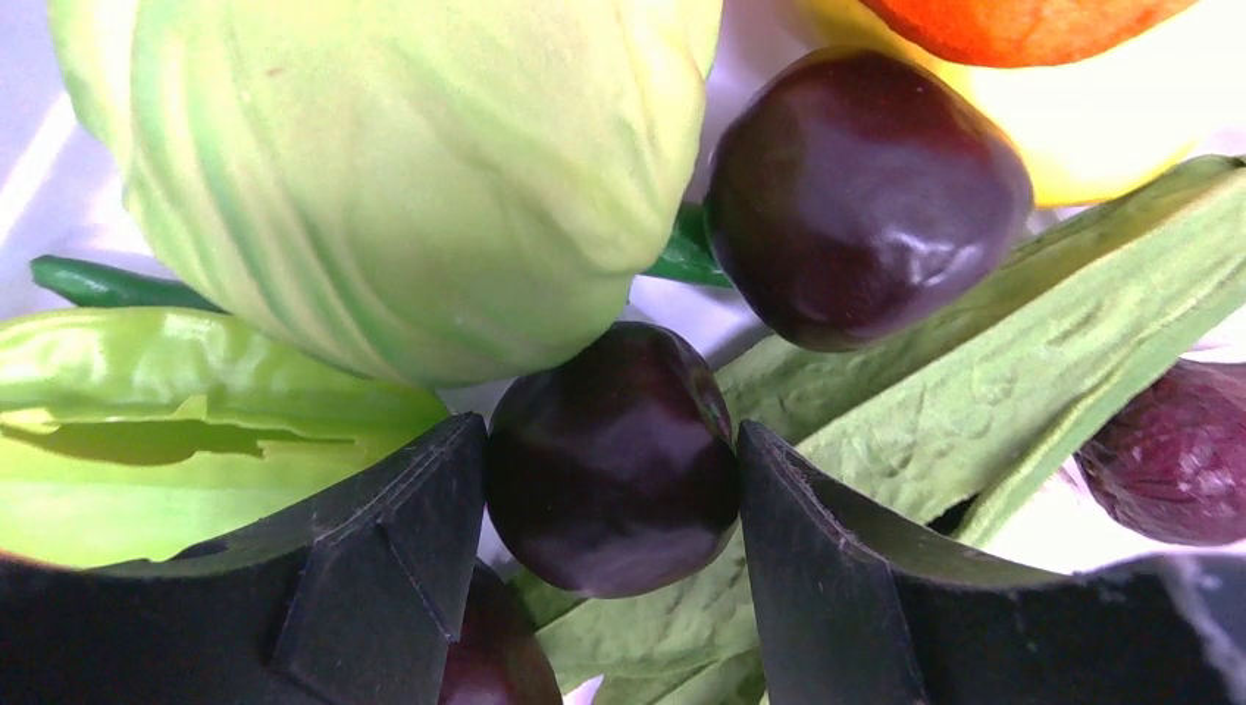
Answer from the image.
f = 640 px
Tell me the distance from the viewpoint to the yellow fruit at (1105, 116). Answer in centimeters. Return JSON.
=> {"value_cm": 14.1}
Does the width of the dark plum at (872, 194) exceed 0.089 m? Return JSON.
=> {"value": false}
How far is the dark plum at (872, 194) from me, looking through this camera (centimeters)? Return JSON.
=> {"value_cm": 11.2}
